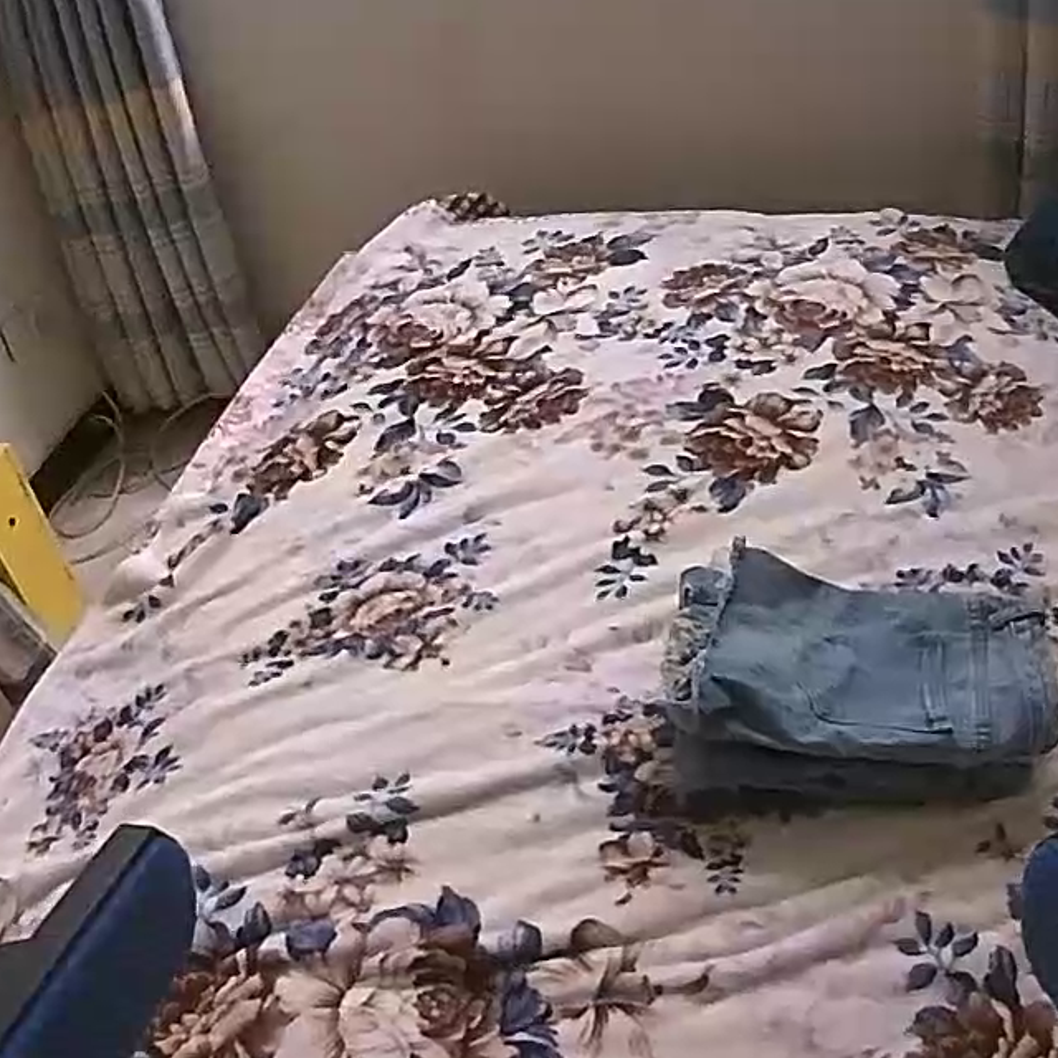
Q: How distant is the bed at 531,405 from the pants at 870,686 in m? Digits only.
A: 0.639
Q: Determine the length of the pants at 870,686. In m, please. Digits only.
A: 0.338
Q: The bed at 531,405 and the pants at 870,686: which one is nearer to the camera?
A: pants
